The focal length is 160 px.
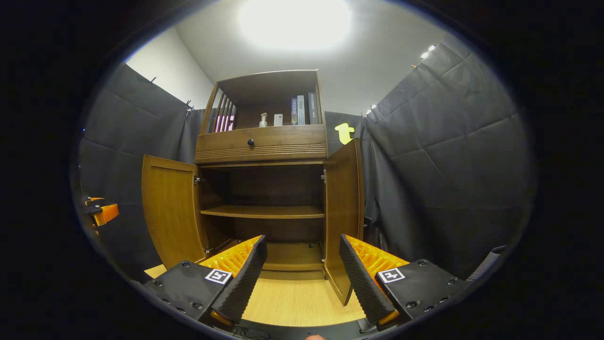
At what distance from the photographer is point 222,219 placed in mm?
702

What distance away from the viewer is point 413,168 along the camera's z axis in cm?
78.1

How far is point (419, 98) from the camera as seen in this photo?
63.6cm

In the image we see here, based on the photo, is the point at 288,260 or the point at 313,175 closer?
the point at 288,260

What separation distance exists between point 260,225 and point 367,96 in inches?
79.37

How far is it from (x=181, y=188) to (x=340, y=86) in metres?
1.97

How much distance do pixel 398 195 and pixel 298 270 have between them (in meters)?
0.88

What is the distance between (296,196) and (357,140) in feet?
2.10

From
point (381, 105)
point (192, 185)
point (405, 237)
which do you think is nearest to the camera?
point (192, 185)

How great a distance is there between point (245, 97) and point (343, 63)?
1.49 meters

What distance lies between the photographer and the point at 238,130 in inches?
21.83

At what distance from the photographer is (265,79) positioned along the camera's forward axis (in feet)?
2.19

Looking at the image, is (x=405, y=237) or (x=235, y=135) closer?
(x=235, y=135)

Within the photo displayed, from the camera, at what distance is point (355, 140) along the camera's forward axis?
0.908 feet

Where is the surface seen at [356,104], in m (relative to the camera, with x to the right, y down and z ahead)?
(0.652, -0.952, 1.591)

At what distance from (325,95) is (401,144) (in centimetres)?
114.2

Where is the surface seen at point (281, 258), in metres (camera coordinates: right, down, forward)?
(-0.102, 0.465, 0.627)

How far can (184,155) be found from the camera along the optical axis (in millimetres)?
959

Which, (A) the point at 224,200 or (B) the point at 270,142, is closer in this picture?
(B) the point at 270,142

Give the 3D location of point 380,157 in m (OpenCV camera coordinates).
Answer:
(0.684, -0.165, 1.207)

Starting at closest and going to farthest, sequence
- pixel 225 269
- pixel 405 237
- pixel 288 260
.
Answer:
pixel 225 269 → pixel 288 260 → pixel 405 237

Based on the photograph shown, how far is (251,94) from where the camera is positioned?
31.68 inches

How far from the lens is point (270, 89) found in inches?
30.48
